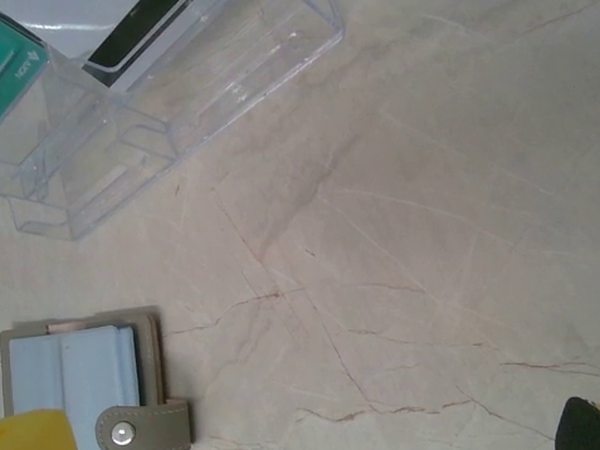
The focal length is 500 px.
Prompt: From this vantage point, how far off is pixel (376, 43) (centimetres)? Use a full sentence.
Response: The depth of pixel (376, 43) is 17.4 cm.

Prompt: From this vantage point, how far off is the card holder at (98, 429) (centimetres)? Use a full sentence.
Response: The depth of the card holder at (98, 429) is 20.6 cm.

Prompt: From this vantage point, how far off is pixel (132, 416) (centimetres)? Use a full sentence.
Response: The depth of pixel (132, 416) is 20.5 cm.

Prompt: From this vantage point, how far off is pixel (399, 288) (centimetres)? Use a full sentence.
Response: The depth of pixel (399, 288) is 16.4 cm.

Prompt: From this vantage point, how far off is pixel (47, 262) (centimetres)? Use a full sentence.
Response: The depth of pixel (47, 262) is 30.7 cm.

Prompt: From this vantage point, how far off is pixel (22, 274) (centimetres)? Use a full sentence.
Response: The depth of pixel (22, 274) is 32.6 cm.

